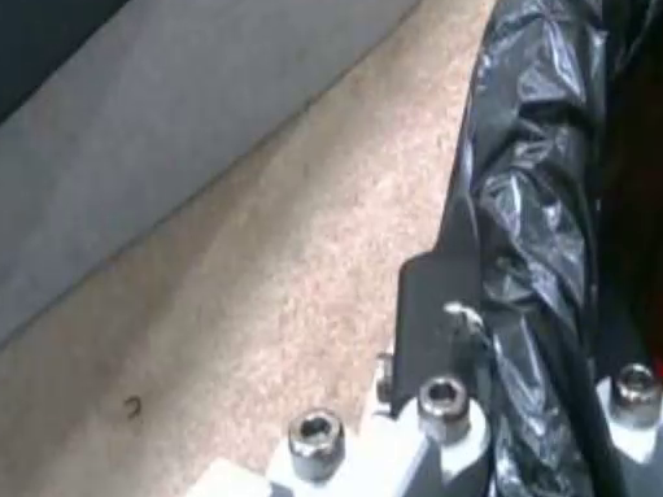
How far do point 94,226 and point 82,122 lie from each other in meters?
0.07

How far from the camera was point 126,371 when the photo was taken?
1.630 feet

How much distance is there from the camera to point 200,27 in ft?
1.66

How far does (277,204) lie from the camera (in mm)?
536

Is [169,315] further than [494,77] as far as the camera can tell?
Yes

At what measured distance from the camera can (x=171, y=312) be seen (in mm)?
513

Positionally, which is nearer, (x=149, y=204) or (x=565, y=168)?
(x=565, y=168)

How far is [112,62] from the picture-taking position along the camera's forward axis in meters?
0.48

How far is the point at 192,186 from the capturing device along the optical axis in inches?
22.28

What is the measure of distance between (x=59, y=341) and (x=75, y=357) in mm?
25

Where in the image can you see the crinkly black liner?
[532, 182]

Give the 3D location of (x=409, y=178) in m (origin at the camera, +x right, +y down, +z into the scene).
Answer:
(0.064, -0.042, 0.502)

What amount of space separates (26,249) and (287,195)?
0.20 meters

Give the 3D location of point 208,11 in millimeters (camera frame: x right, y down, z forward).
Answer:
(-93, -138, 501)

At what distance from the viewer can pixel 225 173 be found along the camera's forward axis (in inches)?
22.72

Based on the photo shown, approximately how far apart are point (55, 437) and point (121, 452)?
0.195ft

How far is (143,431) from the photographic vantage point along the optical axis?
0.46 metres

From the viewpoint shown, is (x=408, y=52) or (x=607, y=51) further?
(x=408, y=52)
